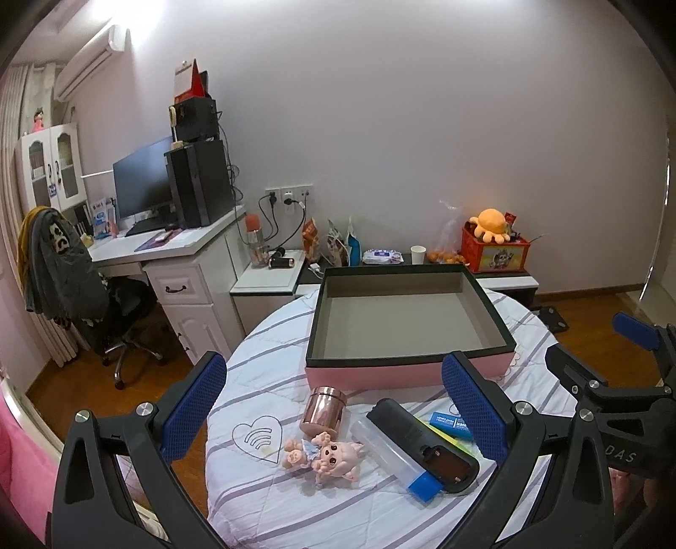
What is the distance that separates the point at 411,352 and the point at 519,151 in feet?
4.39

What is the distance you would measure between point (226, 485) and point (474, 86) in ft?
5.20

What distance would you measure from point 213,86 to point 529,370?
1.61 metres

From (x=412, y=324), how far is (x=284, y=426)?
26.3cm

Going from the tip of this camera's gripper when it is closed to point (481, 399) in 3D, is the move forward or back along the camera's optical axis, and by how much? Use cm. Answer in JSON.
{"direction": "back", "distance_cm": 6.0}

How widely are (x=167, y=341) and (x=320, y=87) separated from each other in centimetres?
174.1

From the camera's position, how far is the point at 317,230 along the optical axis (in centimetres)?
133.1

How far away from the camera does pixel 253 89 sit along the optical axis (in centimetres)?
99.6

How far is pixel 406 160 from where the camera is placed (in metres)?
1.12

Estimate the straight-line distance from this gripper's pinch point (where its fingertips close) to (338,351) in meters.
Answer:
0.27

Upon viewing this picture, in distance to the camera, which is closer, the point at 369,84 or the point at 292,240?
the point at 369,84

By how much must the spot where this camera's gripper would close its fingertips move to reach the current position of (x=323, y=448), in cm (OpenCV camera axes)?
(-0.8, 13.9, 9.3)

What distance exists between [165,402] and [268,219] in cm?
132.7

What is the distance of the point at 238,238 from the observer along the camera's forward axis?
1.22 meters

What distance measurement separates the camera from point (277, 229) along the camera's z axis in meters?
1.34

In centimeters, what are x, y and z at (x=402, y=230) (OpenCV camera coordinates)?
(36.2, -24.2, 128.8)

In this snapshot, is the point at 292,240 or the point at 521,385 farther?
the point at 292,240

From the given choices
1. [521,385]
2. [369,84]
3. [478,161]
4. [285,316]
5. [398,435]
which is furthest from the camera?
[478,161]

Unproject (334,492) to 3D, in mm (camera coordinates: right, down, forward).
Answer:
(3, 221, 200)

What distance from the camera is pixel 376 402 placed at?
0.987 feet

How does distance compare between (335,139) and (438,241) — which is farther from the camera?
(438,241)

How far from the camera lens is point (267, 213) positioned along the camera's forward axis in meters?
1.30

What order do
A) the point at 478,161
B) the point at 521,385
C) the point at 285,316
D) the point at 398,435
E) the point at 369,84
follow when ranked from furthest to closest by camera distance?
the point at 478,161, the point at 369,84, the point at 285,316, the point at 521,385, the point at 398,435

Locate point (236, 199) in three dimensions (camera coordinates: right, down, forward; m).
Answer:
(-0.512, -0.421, 1.289)

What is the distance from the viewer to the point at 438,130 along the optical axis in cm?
102.9

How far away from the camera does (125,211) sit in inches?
46.34

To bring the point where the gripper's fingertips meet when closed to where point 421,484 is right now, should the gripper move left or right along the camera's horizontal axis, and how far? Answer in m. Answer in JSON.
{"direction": "right", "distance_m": 0.088}
